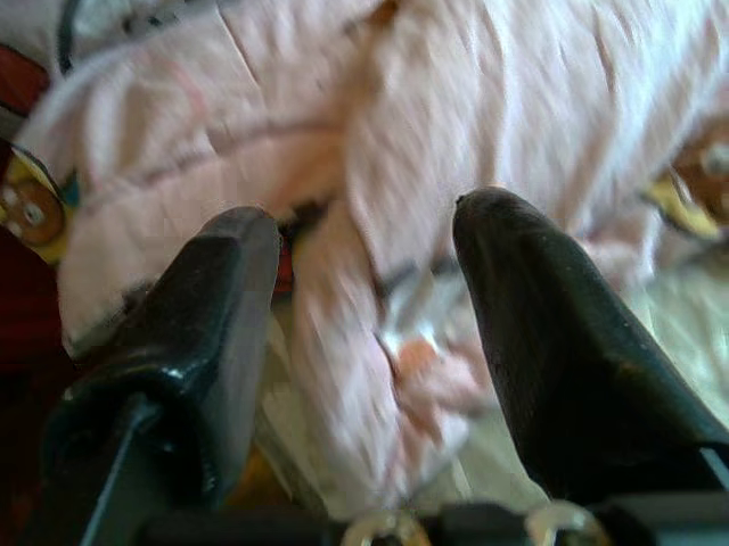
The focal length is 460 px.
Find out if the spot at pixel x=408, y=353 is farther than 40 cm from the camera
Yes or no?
No
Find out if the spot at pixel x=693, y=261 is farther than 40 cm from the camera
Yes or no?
No
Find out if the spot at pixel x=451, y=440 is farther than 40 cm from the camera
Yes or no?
No
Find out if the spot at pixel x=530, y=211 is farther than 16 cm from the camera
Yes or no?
No
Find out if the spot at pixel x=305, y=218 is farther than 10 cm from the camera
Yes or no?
Yes
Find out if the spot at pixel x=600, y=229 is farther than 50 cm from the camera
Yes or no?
No
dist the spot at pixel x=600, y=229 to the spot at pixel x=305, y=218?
Approx. 12.9 cm
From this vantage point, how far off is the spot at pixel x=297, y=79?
Approx. 27.0 cm
